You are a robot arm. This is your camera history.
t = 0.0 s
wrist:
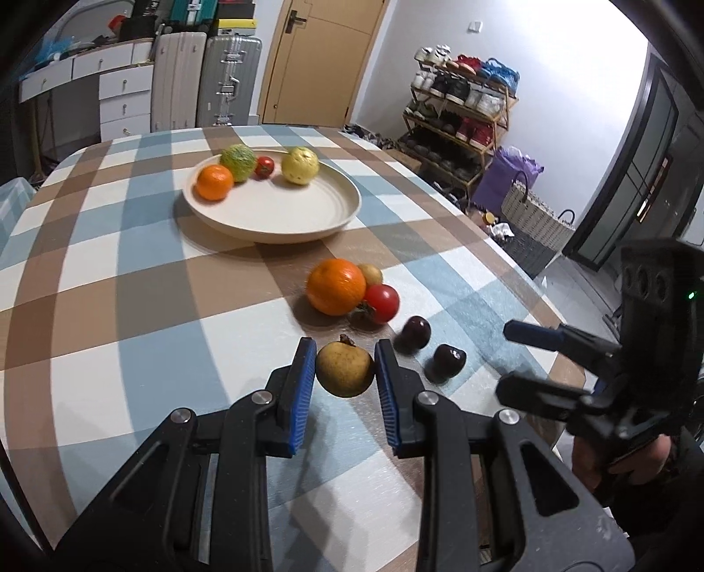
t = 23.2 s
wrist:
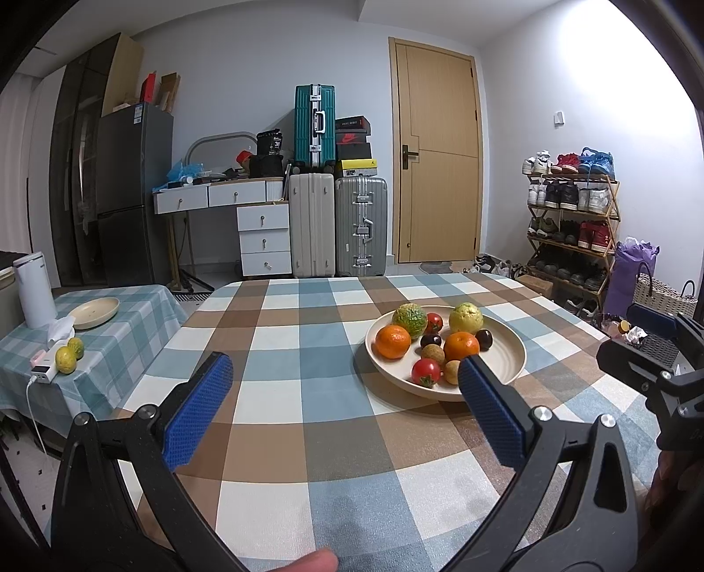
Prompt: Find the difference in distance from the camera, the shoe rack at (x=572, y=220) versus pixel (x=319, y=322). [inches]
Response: 34.3

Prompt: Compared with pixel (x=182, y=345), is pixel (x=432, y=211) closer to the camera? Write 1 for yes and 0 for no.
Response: 0

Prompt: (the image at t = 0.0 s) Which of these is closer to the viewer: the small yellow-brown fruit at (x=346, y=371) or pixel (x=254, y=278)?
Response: small yellow-brown fruit at (x=346, y=371)

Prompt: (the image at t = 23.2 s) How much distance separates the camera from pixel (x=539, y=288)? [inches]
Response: 52.7

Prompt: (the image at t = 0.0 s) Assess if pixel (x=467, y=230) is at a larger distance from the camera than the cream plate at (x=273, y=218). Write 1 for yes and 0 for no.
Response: 1

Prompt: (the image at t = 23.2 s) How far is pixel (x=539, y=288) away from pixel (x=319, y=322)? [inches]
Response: 60.5

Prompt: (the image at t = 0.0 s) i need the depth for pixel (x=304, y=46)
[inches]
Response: 64.6

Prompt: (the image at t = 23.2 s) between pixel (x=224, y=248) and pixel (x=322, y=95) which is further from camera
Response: pixel (x=224, y=248)

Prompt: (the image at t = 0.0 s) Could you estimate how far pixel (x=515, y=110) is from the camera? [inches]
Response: 48.6

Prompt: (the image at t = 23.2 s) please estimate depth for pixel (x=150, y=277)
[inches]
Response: 64.2

